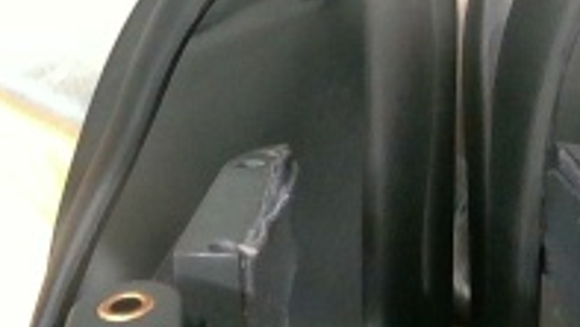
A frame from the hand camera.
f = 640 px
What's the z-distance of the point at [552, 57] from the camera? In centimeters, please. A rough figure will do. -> 12cm.
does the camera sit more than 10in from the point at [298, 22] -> no
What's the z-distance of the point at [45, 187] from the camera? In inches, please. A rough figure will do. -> The point at [45, 187] sits about 9in away.
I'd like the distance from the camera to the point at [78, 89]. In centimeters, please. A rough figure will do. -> Estimated at 25cm.
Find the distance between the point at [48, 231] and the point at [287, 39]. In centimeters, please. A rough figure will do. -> Estimated: 10cm.
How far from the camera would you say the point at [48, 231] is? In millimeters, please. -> I'd say 226mm.
